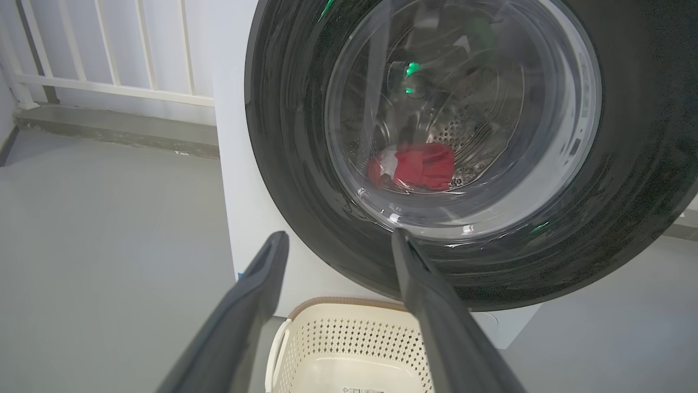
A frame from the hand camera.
Can you tell how far the spot at pixel column 120, row 269 is from the camera, in metres?
=> 0.603
depth check: the spot at pixel column 306, row 46 beyond the spot at pixel column 286, row 145? (yes/no)
=> No.
I'm trying to figure out if the spot at pixel column 81, row 312 or the spot at pixel column 601, row 186 is closer to the camera. Which?
=> spot at pixel column 601, row 186
distance from the spot at pixel column 248, row 80 to the spot at pixel column 286, row 145, in metres?
=> 0.085
How far off is the spot at pixel column 259, row 21 from whoever took this picture, in metres?
=> 0.266
How far off is the spot at pixel column 81, row 312 from the spot at pixel column 120, row 269, in metres?
=> 0.119
The spot at pixel column 248, row 80 — depth, in metres?
=> 0.296
